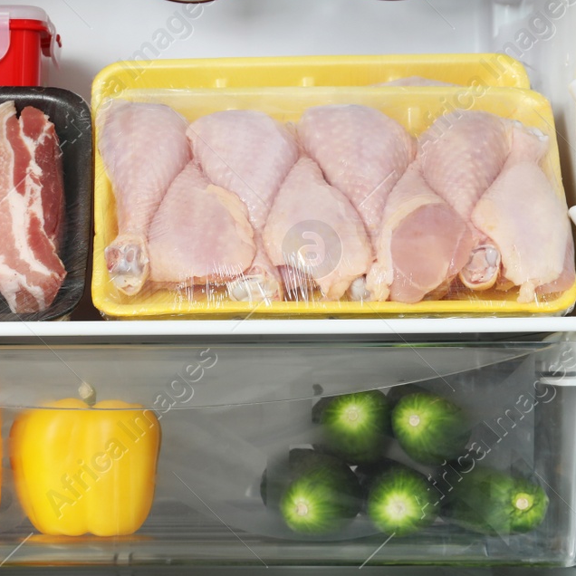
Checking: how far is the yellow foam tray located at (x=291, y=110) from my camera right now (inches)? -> 26.1 inches
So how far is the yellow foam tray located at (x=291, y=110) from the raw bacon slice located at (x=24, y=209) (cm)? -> 17.5 centimeters
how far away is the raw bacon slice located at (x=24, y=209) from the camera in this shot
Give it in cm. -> 62.1 centimeters
